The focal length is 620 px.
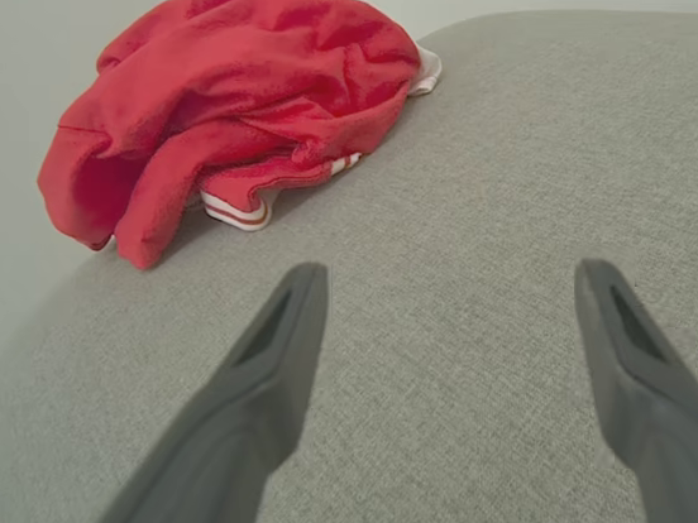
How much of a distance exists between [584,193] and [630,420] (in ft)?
0.591

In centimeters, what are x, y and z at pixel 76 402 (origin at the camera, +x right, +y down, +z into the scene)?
(-13.2, 7.0, 33.4)

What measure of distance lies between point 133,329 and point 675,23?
0.348 metres

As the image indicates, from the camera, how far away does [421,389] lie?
0.208 metres

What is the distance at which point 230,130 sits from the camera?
35.7cm

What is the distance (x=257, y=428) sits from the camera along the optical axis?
8.5 cm

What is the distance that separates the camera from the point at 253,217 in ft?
1.150

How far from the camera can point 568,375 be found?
17.9 centimetres

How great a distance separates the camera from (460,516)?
16.8cm

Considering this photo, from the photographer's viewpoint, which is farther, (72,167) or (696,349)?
(72,167)

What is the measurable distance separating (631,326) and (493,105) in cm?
27.7

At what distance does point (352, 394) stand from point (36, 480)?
0.593 feet

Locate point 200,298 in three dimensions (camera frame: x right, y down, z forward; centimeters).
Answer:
(-7.3, 1.9, 33.6)

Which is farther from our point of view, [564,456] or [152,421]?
[152,421]

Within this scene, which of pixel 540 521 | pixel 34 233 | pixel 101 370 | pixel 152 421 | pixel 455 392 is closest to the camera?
pixel 540 521

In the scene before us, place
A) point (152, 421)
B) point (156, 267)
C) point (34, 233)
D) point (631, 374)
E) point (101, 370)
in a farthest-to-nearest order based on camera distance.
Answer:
point (34, 233) > point (156, 267) > point (101, 370) > point (152, 421) > point (631, 374)

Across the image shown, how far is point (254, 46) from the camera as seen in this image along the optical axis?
0.354m

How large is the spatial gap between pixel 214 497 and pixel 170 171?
0.305 m

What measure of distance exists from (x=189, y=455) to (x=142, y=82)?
0.320 m

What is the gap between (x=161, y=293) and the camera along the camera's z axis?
0.364 m

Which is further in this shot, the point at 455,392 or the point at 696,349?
the point at 455,392

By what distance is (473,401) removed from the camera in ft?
0.632

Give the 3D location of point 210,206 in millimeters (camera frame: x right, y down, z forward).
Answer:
(-75, -31, 369)
